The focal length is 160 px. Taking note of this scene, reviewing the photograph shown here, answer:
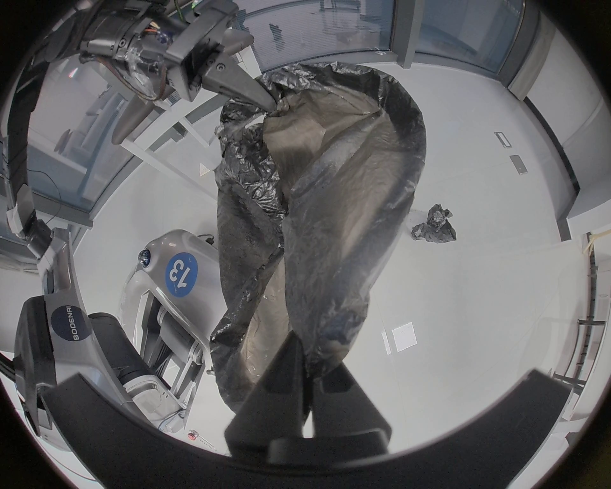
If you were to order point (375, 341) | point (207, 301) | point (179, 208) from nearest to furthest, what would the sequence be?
point (207, 301), point (375, 341), point (179, 208)

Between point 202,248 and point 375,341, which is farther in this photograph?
point 375,341

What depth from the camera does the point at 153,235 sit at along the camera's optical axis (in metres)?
0.662

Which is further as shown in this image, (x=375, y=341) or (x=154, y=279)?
(x=375, y=341)

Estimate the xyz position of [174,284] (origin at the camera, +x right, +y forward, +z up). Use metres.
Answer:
(-0.279, 0.290, -0.085)

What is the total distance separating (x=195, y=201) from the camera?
2.089 feet

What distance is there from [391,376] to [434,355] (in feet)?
0.532

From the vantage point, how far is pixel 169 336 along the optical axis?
332mm

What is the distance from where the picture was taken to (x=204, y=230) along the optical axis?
0.602m

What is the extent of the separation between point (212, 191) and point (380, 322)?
0.805 metres

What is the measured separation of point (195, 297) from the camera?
0.920 feet

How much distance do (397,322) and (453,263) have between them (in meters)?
0.279

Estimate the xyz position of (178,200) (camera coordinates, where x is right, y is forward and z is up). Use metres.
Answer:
(-0.614, 0.660, 0.214)

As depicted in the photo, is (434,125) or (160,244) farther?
(434,125)

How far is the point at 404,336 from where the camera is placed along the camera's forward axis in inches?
16.93

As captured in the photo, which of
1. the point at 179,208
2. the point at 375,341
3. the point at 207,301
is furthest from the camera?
the point at 179,208

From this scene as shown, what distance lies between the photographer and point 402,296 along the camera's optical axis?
0.453m

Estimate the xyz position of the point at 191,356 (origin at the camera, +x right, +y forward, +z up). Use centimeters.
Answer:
(-28.8, 31.6, -28.3)

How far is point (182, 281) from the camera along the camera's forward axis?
0.950 ft

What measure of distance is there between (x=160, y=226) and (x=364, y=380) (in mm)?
1086

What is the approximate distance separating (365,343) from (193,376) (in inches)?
20.86

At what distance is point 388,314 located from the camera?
17.77 inches

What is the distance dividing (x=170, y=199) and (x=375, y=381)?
116.2cm
